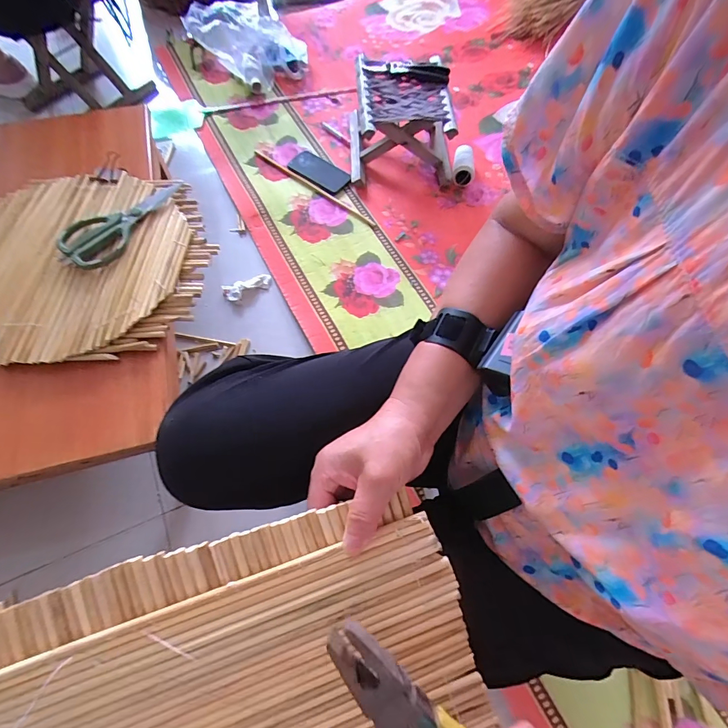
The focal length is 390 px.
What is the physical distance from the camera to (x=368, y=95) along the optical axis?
874mm

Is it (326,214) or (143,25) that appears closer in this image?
(326,214)

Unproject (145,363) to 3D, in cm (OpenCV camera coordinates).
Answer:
(-29.4, 0.0, 52.6)

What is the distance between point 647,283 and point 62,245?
0.704 meters

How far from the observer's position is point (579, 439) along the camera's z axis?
25.9 cm

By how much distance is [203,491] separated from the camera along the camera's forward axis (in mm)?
309

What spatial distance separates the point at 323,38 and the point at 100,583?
1.437 metres

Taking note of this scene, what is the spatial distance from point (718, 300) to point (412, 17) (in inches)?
60.79

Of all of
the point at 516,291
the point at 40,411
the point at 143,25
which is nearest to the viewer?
the point at 516,291

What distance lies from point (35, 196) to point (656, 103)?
80.7 cm

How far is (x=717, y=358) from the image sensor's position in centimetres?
16.9

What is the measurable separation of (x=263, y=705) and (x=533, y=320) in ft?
1.045

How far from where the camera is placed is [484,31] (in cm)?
121.4

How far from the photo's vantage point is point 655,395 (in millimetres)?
202

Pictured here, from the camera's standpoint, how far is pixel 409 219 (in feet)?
3.075

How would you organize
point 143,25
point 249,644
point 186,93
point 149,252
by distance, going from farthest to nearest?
1. point 143,25
2. point 186,93
3. point 149,252
4. point 249,644

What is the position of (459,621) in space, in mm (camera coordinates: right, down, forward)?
(69, 187, 283)

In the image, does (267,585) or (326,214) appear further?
(326,214)

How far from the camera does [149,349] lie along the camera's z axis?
541 mm

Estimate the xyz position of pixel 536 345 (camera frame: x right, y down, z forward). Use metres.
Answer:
(0.114, -0.012, 0.256)

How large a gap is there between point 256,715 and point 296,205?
923 mm

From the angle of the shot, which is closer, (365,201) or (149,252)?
(149,252)

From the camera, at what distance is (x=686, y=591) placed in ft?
0.679
